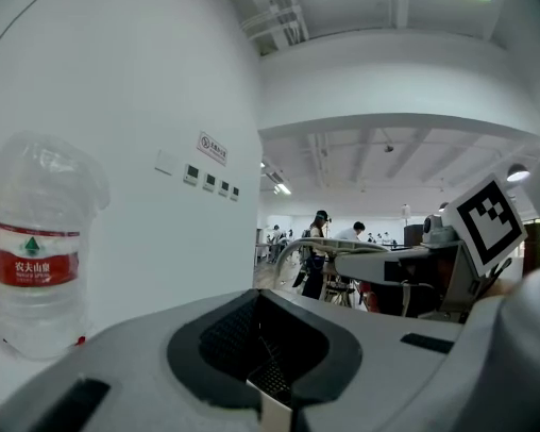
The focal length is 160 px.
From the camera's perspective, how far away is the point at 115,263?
0.400 m

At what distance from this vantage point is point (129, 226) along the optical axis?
0.454 meters

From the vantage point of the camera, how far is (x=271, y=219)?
4.959 metres

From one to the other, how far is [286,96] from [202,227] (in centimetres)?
144.2

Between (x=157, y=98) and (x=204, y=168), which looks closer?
(x=157, y=98)

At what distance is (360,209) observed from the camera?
4362mm

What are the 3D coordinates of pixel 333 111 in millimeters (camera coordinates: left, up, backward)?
(-541, 868, -1161)

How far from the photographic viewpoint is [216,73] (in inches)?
32.12

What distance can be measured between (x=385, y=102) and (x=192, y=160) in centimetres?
150.2

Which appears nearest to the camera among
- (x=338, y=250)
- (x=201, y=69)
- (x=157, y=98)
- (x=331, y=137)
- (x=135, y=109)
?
(x=338, y=250)

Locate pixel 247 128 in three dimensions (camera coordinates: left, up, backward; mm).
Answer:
(182, 733, -1223)

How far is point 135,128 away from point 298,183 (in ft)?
14.265

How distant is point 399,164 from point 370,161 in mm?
724

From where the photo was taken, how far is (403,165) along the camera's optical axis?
124.10 inches

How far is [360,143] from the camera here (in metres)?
2.966

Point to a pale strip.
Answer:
[276,426]

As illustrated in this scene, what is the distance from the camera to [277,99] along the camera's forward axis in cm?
137.8

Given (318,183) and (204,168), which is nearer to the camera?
(204,168)
